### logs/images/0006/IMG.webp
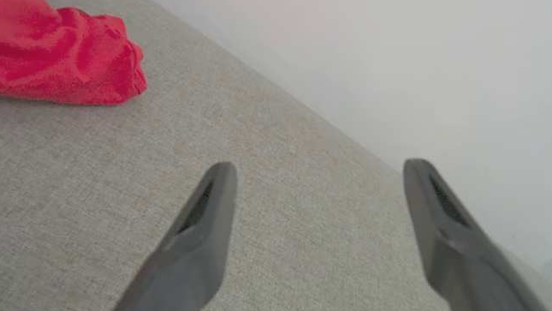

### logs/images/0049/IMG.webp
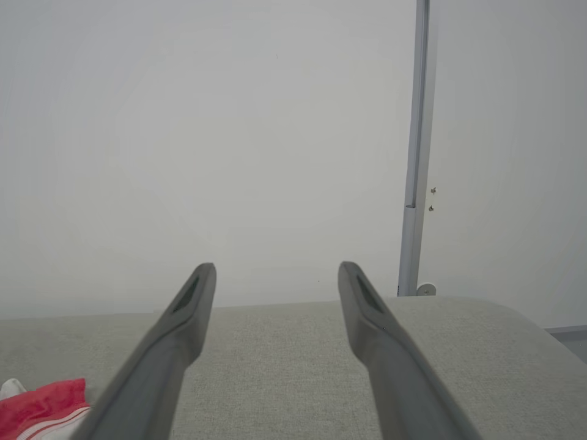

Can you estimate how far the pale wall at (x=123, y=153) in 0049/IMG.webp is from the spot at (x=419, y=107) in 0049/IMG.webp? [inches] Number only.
22.2
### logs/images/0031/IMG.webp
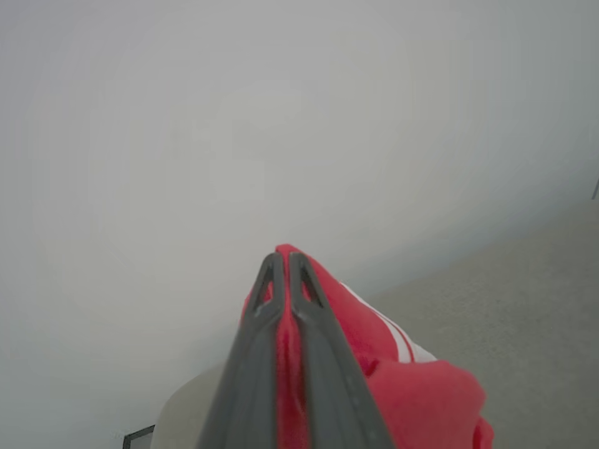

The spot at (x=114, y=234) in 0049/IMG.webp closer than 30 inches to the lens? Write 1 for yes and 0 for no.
1
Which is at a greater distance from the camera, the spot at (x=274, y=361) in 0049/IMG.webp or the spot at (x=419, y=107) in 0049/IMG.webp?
spot at (x=419, y=107) in 0049/IMG.webp
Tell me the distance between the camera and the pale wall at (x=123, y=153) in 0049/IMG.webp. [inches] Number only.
20.9
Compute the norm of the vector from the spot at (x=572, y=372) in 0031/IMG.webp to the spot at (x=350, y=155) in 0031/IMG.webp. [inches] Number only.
14.6
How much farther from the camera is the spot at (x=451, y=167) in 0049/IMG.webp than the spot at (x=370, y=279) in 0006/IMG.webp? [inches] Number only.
14.1
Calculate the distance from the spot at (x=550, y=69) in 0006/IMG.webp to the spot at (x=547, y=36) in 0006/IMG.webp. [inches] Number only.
2.2
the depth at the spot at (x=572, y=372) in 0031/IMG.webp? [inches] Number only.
13.4
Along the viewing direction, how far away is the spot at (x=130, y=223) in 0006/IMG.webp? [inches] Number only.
9.4
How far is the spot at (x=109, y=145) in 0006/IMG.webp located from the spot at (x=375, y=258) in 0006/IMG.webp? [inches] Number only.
7.8
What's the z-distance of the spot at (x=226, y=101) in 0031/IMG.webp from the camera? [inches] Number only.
14.7
